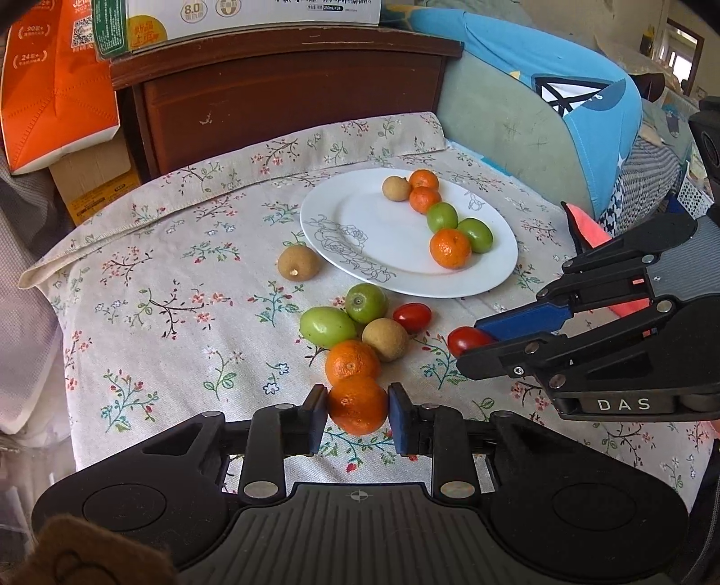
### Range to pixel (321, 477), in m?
0.167 m.

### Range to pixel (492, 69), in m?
0.384 m.

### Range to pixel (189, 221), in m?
0.303 m.

